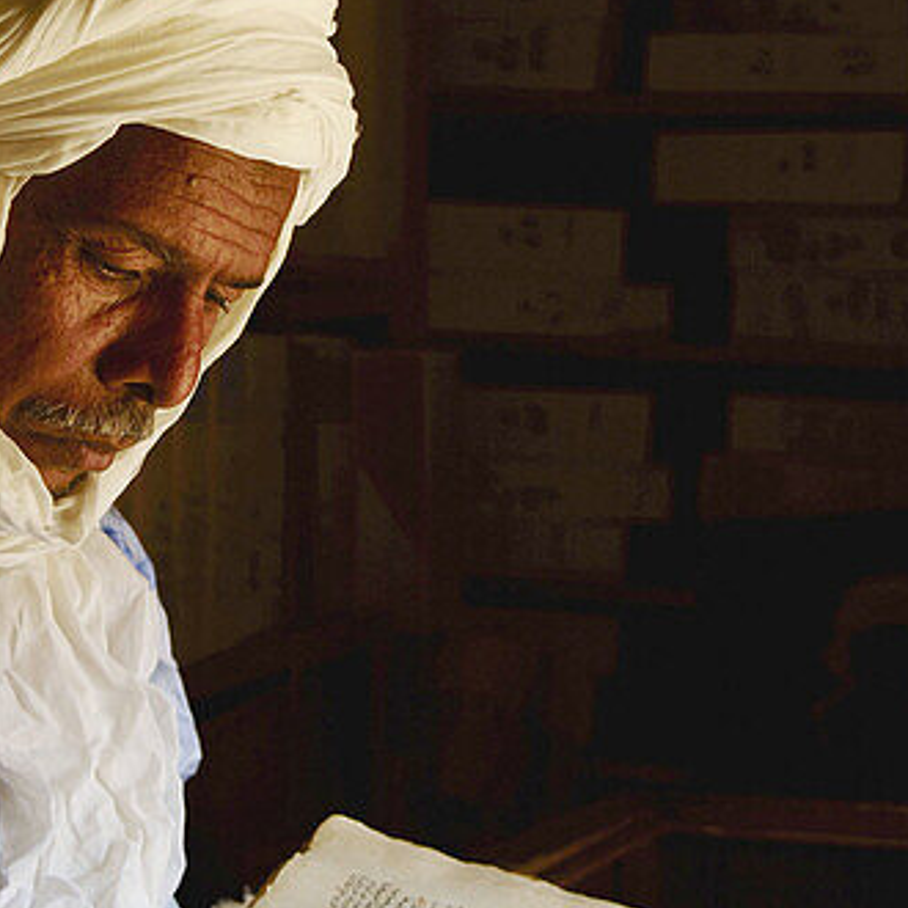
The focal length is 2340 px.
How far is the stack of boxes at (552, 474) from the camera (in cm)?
315.8
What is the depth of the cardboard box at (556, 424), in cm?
315.2
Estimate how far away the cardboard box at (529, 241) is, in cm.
318.0
